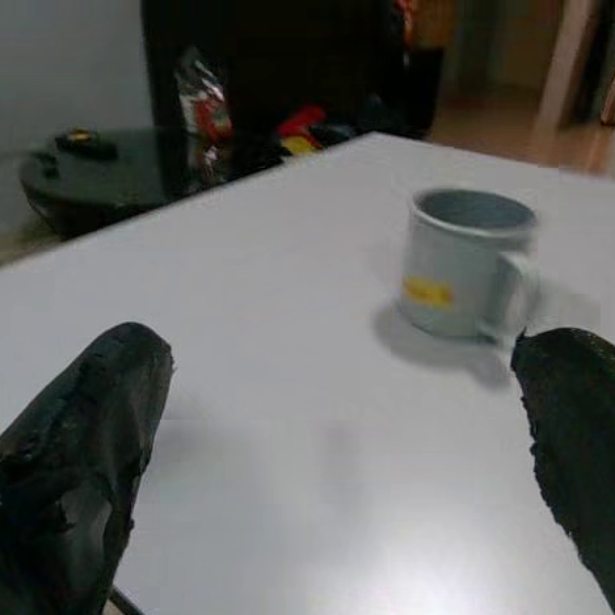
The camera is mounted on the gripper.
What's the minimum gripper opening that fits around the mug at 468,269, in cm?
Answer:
7
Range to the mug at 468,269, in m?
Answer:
0.30
